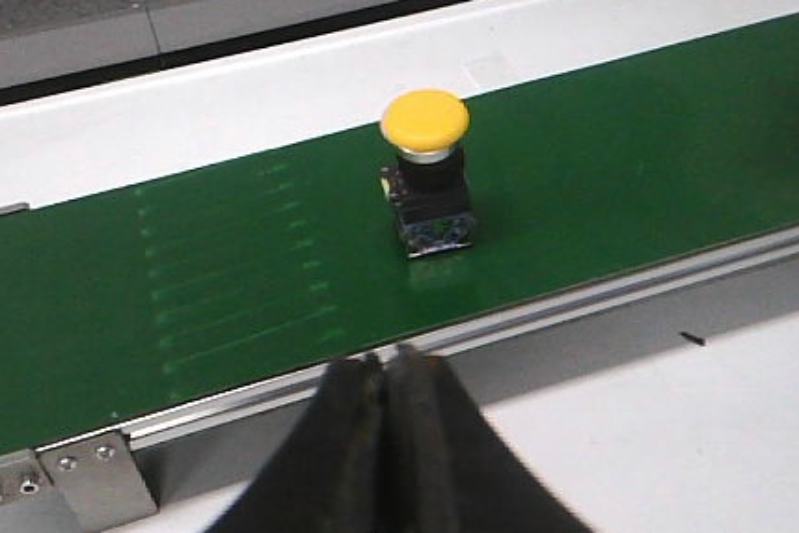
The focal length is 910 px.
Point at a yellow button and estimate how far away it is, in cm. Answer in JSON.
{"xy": [423, 118], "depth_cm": 38.8}
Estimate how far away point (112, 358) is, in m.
0.406
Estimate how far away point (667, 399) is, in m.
0.448
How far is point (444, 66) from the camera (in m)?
0.660
